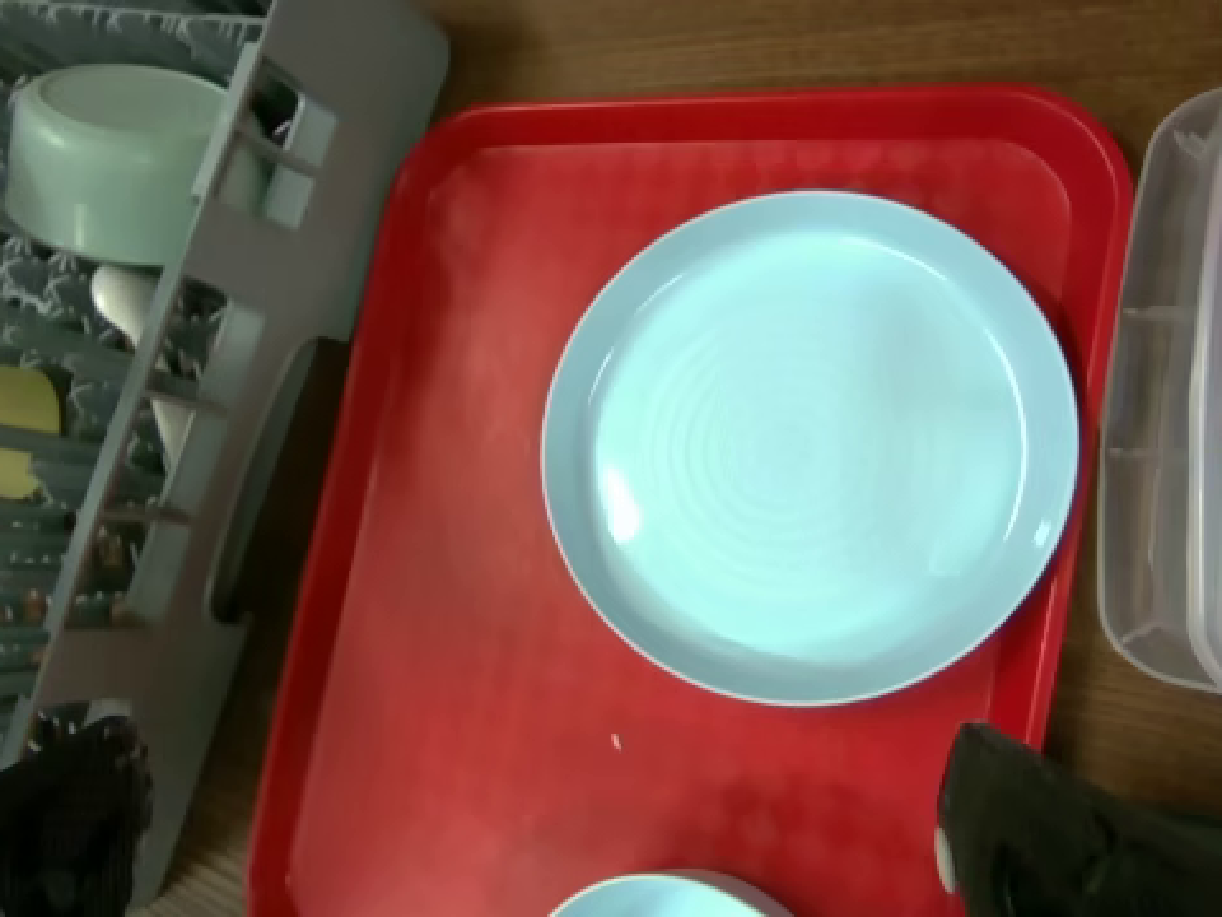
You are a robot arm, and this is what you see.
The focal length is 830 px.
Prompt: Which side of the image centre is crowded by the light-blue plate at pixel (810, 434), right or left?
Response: right

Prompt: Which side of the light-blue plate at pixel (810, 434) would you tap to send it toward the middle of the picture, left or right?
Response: right

